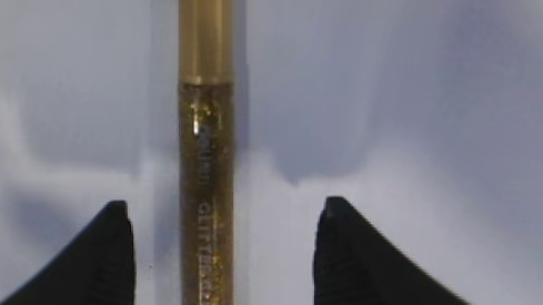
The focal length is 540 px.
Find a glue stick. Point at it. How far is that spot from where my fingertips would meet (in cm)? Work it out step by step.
Where the fingertips would meet: at (221, 213), depth ≈ 12.1 cm
Glue stick: at (204, 165), depth ≈ 13.6 cm
Forward = object depth − fingertip depth = 13.6 − 12.1 = 1.5 cm
Right of the fingertips ≈ -0.4 cm
Down from the fingertips ≈ -0.9 cm
Distance = √(forward² + right² + down²) = √(1.5² + (-0.4)² + (-0.9)²) = 1.8 cm
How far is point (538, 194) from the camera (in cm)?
14.1
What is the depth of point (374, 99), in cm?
14.0
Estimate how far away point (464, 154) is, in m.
0.141
